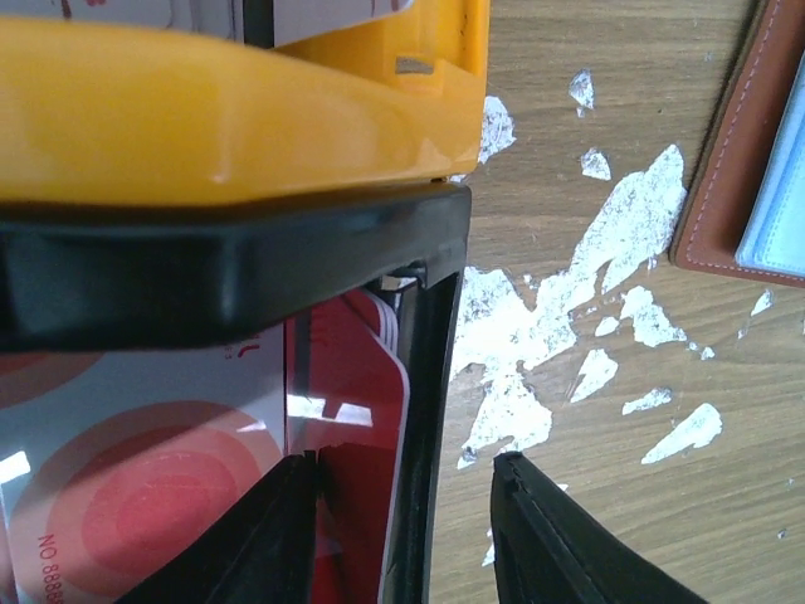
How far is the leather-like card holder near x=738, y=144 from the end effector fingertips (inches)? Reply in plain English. Looks like 5.0 inches.
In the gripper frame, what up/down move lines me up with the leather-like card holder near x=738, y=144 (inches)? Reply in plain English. You'd move 2.2 inches up.
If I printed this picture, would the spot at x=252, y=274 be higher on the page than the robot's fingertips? Yes.
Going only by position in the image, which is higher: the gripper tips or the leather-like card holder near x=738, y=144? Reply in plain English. The leather-like card holder near x=738, y=144 is higher in the image.
